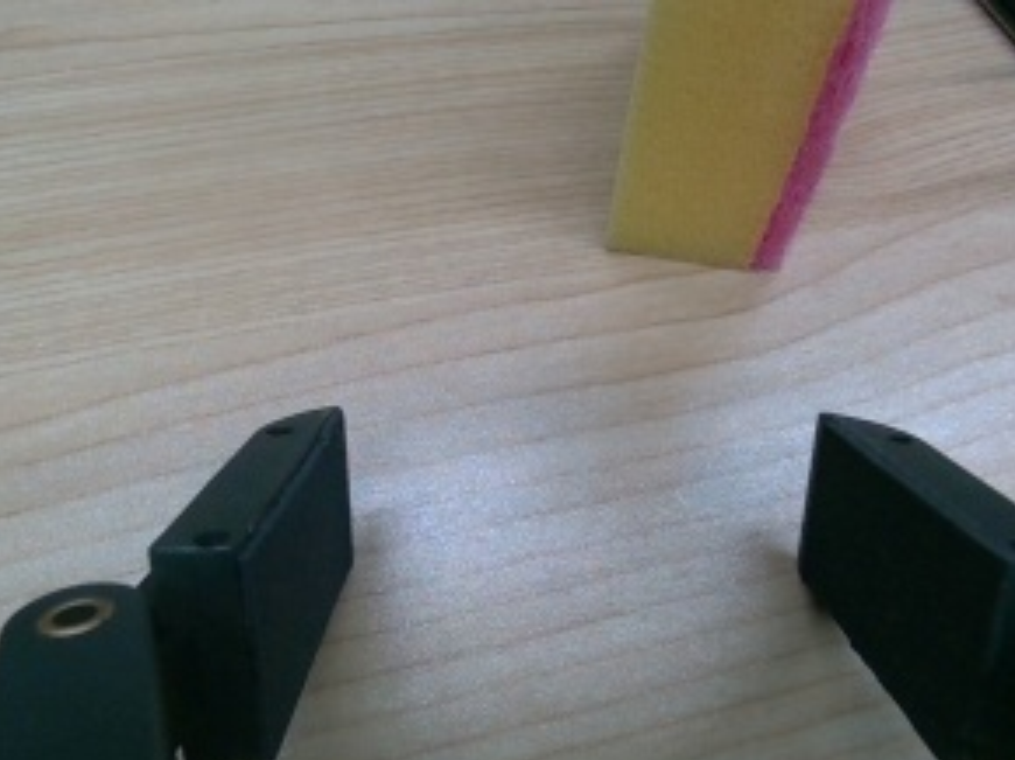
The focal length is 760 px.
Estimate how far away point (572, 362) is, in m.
0.124
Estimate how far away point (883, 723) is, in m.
0.097
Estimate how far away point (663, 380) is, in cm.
12.3
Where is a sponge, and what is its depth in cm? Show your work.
Position in the image: (743, 120)
Opposite edges: (630, 103), (833, 140)
Size in the image = sqrt((833 - 630)^2 + (140 - 103)^2) = 206 px
True size: about 3.0 cm
Depth = focal length * true size / size in the image = 760 * 3.0 / 206 = 11.1 cm
